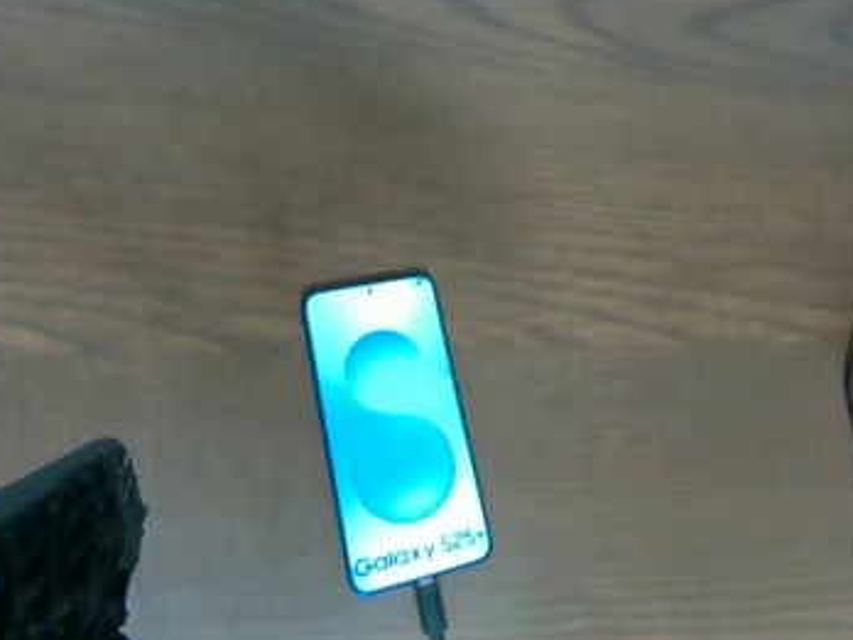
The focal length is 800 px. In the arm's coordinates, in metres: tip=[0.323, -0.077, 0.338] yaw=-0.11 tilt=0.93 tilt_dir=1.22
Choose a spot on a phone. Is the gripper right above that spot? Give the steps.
Phone: at (398, 442)
Spot straight below the gripper: (295, 557)
Gap right in the image: about 0.046 m
Gap up in the image: about 0.057 m
Image right, in the arm's axes = (cos(yaw), sin(yaw)) = (cos(-0.11), sin(-0.11)) = (0.994, -0.110)
Image up, in the arm's axes = (-sin(yaw), cos(yaw)) = (0.110, 0.994)
Move = gap right * image right + gap up * image up = 0.046 * (0.994, -0.110) + 0.057 * (0.110, 0.994) = (0.052, 0.052) m
New position = tip + move = (0.323, -0.077) + (0.052, 0.052) = (0.375, -0.025) m
Length of the move = sqrt(0.052^2 + 0.052^2) = 0.074 m
Lined up (within 0.02 m)? 0.074 >= 0.02, so no
